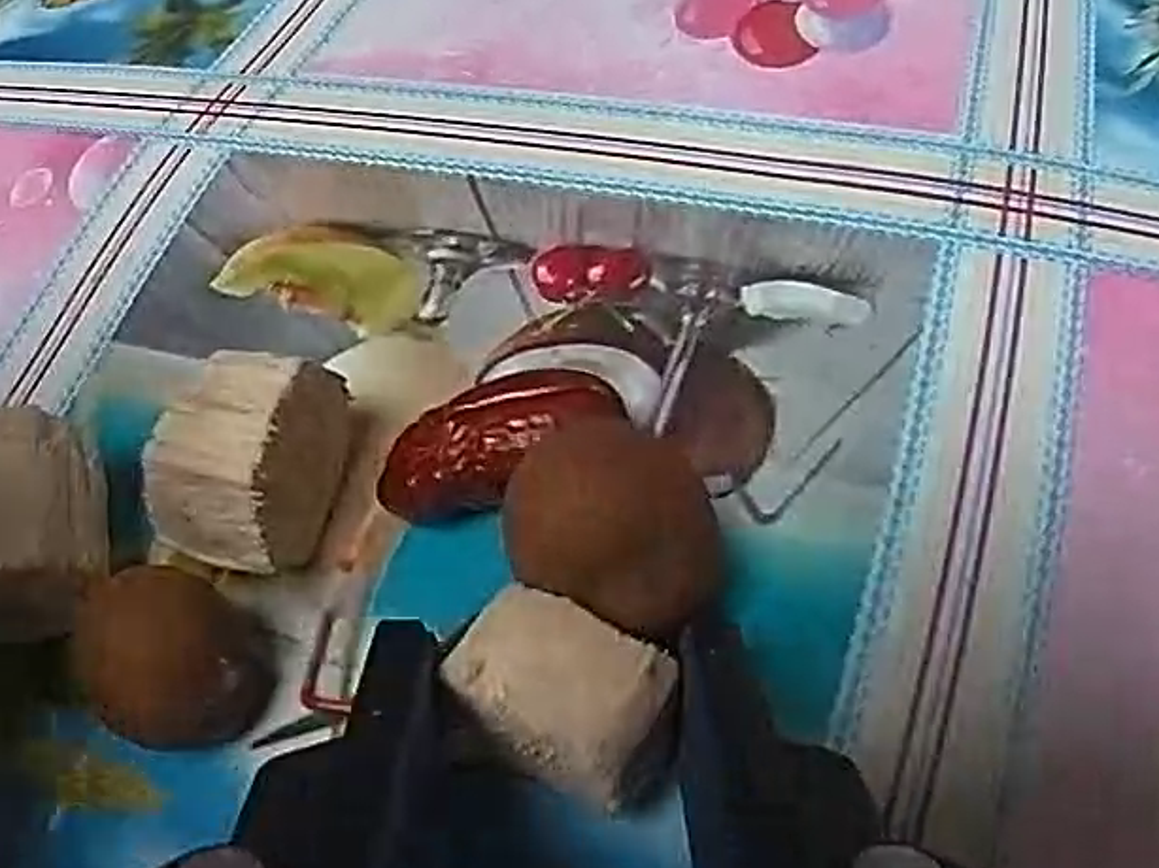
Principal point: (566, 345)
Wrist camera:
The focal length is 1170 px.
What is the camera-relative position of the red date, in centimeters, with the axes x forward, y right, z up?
(13.8, -0.7, -1.1)
